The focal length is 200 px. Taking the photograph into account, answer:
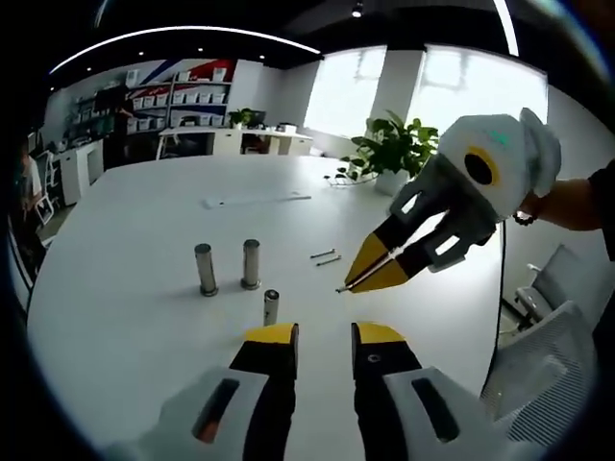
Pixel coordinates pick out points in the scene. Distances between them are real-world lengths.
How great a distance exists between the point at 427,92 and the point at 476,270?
2698 mm

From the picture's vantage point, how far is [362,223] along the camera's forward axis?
0.508m

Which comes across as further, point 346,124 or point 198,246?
point 346,124

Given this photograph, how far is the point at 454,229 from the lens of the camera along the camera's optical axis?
0.435ft

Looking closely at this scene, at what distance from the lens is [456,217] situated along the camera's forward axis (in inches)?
5.19

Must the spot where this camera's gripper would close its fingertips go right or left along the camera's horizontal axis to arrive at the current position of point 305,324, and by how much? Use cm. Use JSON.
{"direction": "left", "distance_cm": 2.1}

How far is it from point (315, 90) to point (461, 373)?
499.1cm

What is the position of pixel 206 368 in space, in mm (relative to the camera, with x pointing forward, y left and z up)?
(139, 108, -128)

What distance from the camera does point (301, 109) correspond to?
4.219m

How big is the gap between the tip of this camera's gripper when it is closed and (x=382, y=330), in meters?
0.038

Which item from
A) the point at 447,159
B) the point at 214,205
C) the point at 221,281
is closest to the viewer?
the point at 447,159

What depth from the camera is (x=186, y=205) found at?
390 millimetres

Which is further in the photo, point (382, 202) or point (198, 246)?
point (382, 202)

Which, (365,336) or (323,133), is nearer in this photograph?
(365,336)

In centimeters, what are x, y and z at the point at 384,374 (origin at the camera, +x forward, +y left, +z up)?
(6.2, -2.5, -5.4)

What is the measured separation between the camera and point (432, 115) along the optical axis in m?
2.004

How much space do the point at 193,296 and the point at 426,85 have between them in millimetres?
3127

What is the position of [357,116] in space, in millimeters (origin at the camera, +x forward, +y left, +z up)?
(3118, -670, 2063)

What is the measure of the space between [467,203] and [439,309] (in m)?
0.230

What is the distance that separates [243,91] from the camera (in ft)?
13.587

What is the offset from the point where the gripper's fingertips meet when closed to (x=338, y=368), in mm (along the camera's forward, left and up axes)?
(62, -16, -81)

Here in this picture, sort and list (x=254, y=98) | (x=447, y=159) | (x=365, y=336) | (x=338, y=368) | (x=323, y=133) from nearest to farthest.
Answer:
(x=365, y=336)
(x=447, y=159)
(x=338, y=368)
(x=323, y=133)
(x=254, y=98)

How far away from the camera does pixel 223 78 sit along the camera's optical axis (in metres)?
3.600

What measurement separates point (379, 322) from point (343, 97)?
4106mm

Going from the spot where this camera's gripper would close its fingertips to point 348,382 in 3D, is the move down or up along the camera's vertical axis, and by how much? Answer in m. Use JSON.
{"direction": "down", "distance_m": 0.091}

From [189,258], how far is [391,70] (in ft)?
11.118

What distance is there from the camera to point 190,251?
27.3 centimetres
